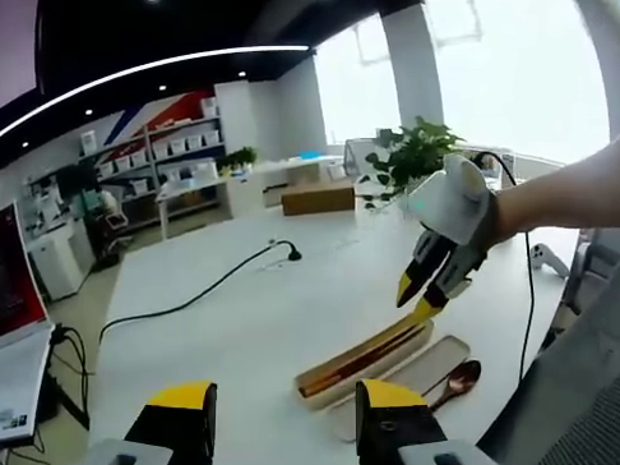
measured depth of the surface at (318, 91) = 480.2 cm
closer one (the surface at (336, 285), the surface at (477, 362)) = The surface at (477, 362)
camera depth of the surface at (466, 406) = 24.6 cm
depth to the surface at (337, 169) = 309.0 cm
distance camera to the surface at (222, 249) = 86.2 cm
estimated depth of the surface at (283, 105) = 607.0 cm
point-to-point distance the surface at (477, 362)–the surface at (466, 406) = 7.7 cm
